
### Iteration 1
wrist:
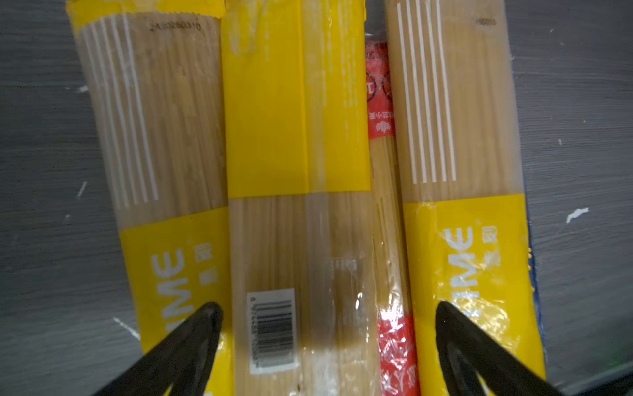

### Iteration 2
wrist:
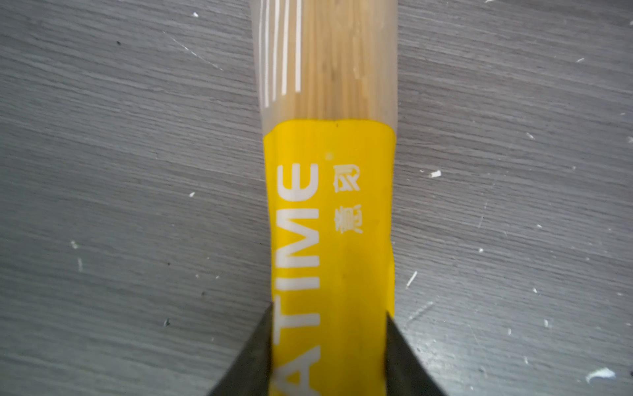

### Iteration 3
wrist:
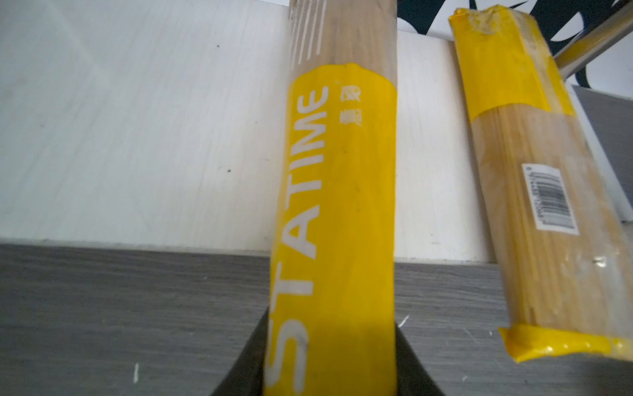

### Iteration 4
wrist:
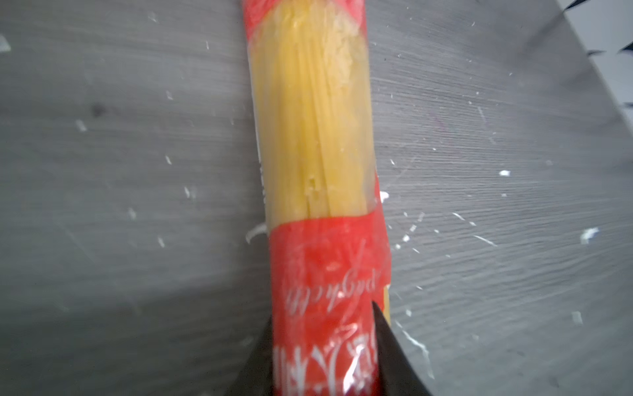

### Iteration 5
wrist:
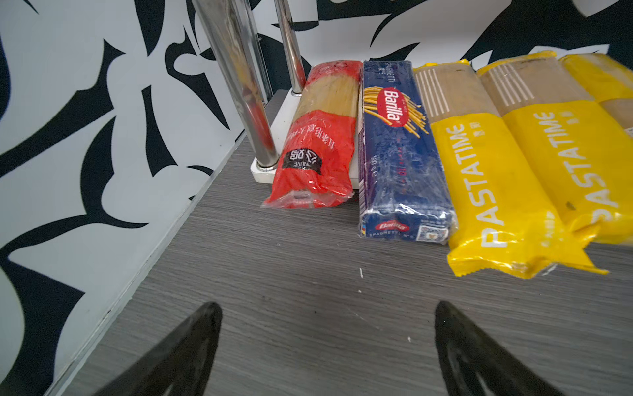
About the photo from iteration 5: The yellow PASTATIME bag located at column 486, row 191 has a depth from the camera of 17.3 centimeters.
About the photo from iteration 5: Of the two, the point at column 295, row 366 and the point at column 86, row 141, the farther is the point at column 86, row 141.
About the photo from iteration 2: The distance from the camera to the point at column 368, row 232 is 7.7 centimeters.
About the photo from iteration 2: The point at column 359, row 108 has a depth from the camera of 8.1 centimeters.
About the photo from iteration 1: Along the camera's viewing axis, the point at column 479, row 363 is 7.6 centimeters out.
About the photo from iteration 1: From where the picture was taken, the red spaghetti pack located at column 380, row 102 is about 13.5 centimeters away.
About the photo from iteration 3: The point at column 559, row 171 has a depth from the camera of 13.6 centimeters.
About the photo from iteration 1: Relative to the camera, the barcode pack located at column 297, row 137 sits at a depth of 11.2 centimeters.
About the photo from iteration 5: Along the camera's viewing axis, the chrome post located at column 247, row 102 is 20.6 centimeters out.
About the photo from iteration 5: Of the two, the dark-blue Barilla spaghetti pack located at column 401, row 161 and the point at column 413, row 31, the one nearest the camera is the dark-blue Barilla spaghetti pack located at column 401, row 161.
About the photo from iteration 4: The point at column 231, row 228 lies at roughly 9.6 centimeters from the camera.
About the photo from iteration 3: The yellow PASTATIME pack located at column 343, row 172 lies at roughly 7.6 centimeters from the camera.
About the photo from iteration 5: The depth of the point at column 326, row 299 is 22.3 centimeters.
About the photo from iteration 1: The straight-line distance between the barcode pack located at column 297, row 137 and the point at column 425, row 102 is 7.4 centimeters.
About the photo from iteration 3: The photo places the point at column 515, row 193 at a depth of 13.3 centimeters.
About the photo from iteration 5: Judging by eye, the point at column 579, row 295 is 20.5 centimeters from the camera.
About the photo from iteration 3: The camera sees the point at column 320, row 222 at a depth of 7.0 centimeters.
